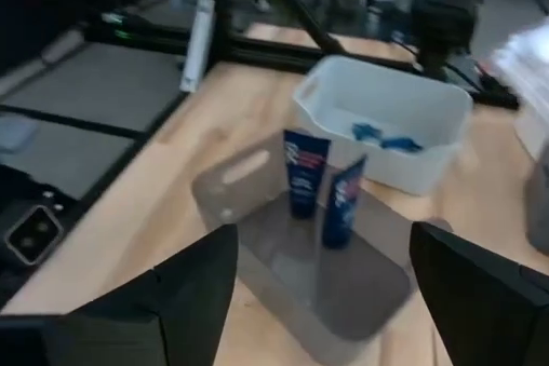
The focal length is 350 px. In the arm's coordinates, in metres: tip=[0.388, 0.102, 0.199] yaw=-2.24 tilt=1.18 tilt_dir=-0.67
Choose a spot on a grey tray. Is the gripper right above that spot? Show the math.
Grey tray: at (333, 293)
Spot straight below the gripper: below the picture
Gap right in the picture ≈ 0.021 m
Gap up in the picture ≈ 0.099 m
Picture right, in the arm's axes = (cos(yaw), sin(yaw)) = (cos(-2.24), sin(-2.24)) = (-0.620, -0.784)
Picture up, in the arm's axes = (-sin(yaw), cos(yaw)) = (0.784, -0.620)
Move = gap right × picture right + gap up × picture up = 0.021 × (-0.620, -0.784) + 0.099 × (0.784, -0.620) = (0.065, -0.078) m
Goal = tip + move = (0.388, 0.102) + (0.065, -0.078) = (0.453, 0.024) m
Length of the move = √(0.065² + (-0.078)²) = 0.102 m
Lined up (within 0.02 m)? 0.102 ≥ 0.02, so no
